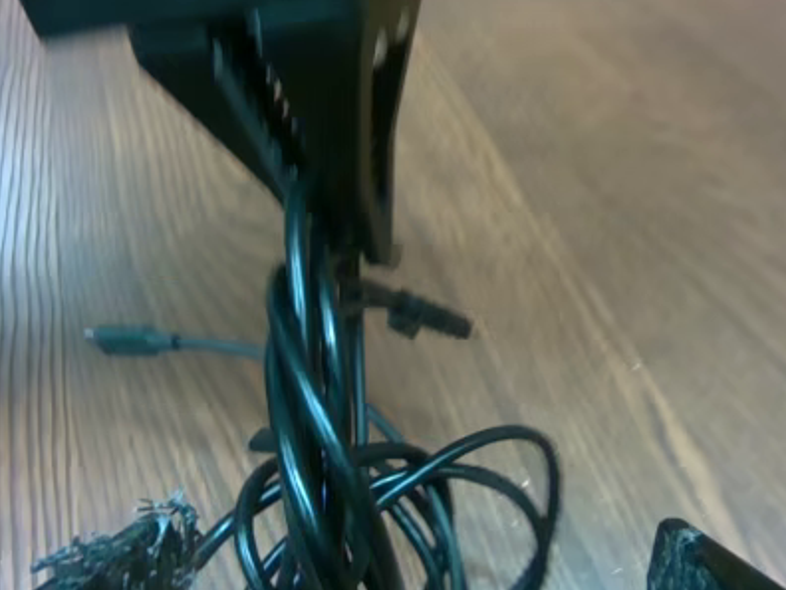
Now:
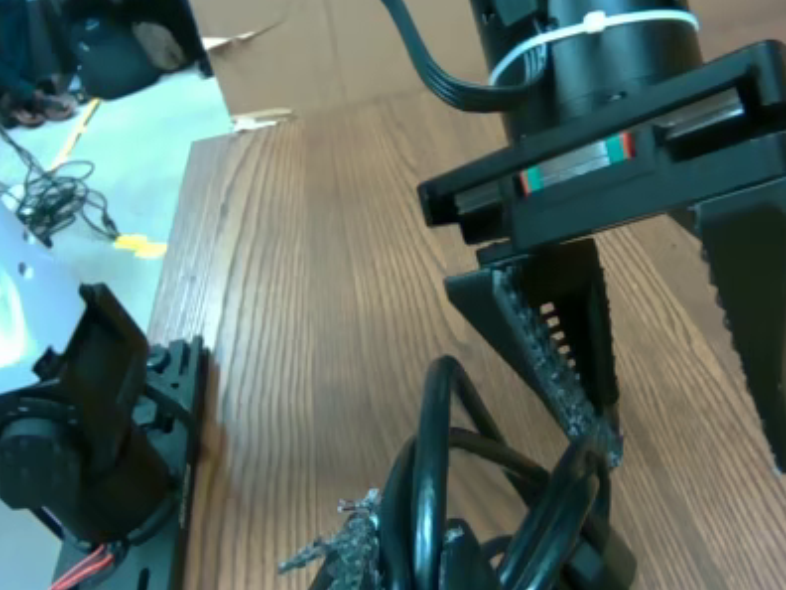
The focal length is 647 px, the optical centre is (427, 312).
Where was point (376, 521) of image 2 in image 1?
on the gripper
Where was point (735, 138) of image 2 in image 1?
moved
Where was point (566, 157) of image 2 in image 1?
moved
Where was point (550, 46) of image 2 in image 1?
moved
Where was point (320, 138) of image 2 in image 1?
out of view
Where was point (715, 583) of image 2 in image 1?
[508, 411]
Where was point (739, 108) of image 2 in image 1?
moved
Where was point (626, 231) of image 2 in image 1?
[428, 52]
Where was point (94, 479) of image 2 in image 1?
moved
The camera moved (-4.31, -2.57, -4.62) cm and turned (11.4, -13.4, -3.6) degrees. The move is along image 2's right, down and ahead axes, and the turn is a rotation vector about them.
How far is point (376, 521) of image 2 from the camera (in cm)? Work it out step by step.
In image 1: it moves with the camera, so can't triangulate
Depth by eye ~ 8.6 cm
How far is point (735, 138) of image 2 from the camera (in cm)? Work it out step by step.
In image 1: it moved, so can't triangulate
Depth by eye ~ 13.8 cm
